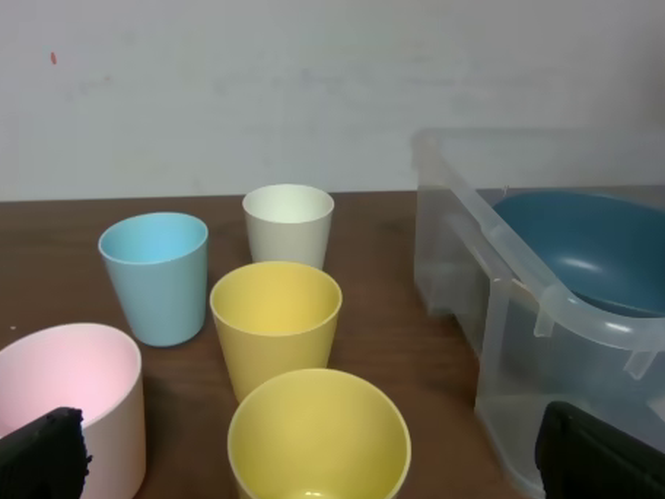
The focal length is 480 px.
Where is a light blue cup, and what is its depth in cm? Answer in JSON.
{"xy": [155, 273], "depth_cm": 31.2}
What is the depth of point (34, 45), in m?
0.492
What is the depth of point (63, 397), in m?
0.262
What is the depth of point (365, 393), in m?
0.220
